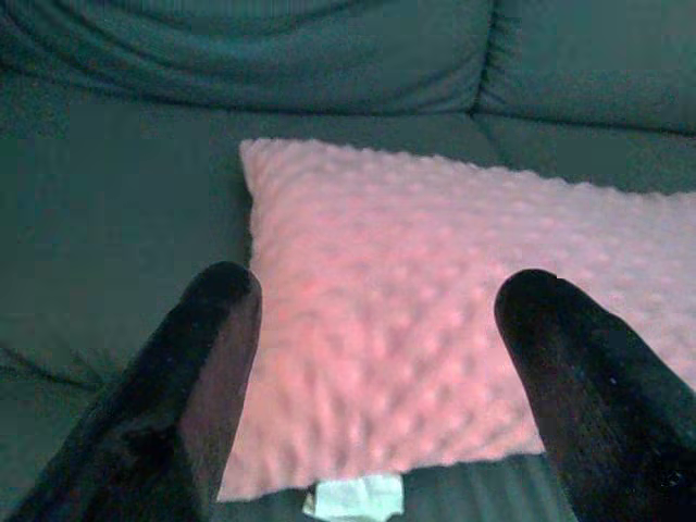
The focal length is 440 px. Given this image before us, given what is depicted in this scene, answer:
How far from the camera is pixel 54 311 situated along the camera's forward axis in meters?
0.269

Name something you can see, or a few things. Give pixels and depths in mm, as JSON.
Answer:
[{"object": "pillow", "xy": [434, 325], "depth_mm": 224}]

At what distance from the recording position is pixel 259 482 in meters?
0.210

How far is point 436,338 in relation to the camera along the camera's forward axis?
0.730 feet

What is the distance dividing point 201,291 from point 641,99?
2.185 ft

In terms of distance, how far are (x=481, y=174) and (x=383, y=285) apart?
0.398ft

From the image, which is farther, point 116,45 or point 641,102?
point 641,102

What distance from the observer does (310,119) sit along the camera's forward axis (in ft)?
1.437

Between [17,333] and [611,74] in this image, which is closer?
[17,333]

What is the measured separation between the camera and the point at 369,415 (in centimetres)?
21.4

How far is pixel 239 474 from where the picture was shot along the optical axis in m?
0.208

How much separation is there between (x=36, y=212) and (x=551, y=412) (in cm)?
34.6

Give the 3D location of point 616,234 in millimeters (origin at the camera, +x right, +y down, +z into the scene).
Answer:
(162, -18, 277)

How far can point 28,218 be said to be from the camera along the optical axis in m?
0.297

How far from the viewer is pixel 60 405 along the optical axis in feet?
0.816

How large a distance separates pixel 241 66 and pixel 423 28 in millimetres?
187

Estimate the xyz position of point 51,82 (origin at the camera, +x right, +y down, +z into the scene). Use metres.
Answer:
(-0.266, -0.157, 0.375)

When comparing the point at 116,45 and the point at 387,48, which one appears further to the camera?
the point at 387,48
